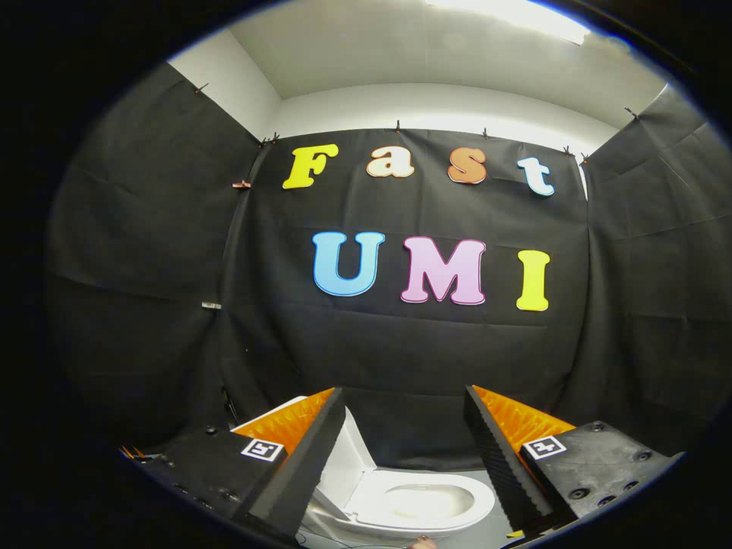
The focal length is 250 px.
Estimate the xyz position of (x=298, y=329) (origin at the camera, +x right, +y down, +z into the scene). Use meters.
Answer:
(-0.301, 0.270, 1.043)

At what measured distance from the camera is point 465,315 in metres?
0.961

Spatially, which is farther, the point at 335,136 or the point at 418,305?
the point at 335,136

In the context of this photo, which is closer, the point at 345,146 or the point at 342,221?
the point at 342,221

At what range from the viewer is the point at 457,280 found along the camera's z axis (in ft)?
3.329

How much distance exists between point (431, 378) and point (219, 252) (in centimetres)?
122.4

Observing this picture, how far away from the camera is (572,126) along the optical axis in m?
1.144

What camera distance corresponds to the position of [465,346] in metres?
0.922

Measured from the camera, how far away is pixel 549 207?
3.478 feet

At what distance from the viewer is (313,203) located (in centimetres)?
125.4

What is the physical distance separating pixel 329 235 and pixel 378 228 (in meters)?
0.236

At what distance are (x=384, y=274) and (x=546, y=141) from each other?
1.632 metres

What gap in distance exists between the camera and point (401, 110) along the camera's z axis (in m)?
1.448

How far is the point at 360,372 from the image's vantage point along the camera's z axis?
966 mm

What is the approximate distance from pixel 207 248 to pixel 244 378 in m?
0.753

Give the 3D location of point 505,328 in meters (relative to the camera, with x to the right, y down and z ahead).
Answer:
(0.583, 0.262, 0.918)

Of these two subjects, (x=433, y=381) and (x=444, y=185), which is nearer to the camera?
(x=433, y=381)

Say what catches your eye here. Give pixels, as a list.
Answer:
- white toilet (416, 503)
- bright light (515, 15)
